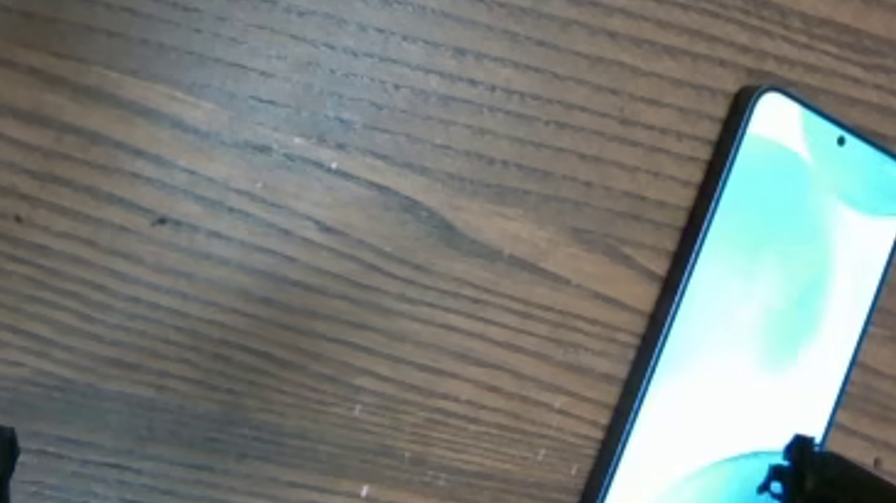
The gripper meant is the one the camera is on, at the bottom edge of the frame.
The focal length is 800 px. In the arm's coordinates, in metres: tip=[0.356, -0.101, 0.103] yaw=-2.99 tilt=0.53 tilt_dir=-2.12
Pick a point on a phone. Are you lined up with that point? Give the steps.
Phone: at (735, 386)
Where the gripper would land: (246, 311)
Gap right in the image ≈ 0.147 m
Gap up in the image ≈ -0.030 m
Image right, in the arm's axes = (cos(yaw), sin(yaw)) = (cos(-2.99), sin(-2.99)) = (-0.989, -0.151)
Image up, in the arm's axes = (-sin(yaw), cos(yaw)) = (0.151, -0.989)
Move = gap right × image right + gap up × image up = 0.147 × (-0.989, -0.151) + (-0.030) × (0.151, -0.989) = (-0.150, 0.007) m
New position = tip + move = (0.356, -0.101) + (-0.150, 0.007) = (0.206, -0.094) m
Distance to move = √((-0.150)² + 0.007²) = 0.150 m
Lined up (within 0.02 m)? 0.150 ≥ 0.02, so no
